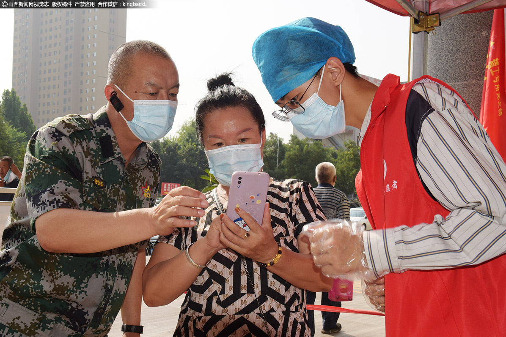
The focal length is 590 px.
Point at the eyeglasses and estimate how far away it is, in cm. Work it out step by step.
Location: (292, 107)
Edge pixels: (279, 120), (317, 72)
Apparent size = sqrt((317 - 279)^2 + (120 - 72)^2) = 61 px
Actual size ≈ 16.6 cm
Depth = focal length * actual size / apparent size = 590 * 16.6 / 61 = 160.6 cm
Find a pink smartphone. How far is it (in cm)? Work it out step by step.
Location: (247, 195)
Edge pixels: (240, 226), (253, 172)
Apparent size = sqrt((253 - 240)^2 + (226 - 172)^2) = 56 px
Actual size ≈ 14.2 cm
Depth = focal length * actual size / apparent size = 590 * 14.2 / 56 = 149.6 cm
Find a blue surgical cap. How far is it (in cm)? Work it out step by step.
Location: (298, 53)
Edge pixels: (259, 69), (345, 33)
Apparent size = sqrt((345 - 259)^2 + (69 - 33)^2) = 93 px
Actual size ≈ 24.1 cm
Depth = focal length * actual size / apparent size = 590 * 24.1 / 93 = 152.9 cm
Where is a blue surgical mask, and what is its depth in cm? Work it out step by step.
Location: (320, 116)
Edge pixels: (297, 130), (343, 102)
Apparent size = sqrt((343 - 297)^2 + (130 - 102)^2) = 54 px
Actual size ≈ 14.1 cm
Depth = focal length * actual size / apparent size = 590 * 14.1 / 54 = 154.1 cm
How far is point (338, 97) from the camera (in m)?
1.51
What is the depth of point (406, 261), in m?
1.22
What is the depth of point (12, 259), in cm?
146.4
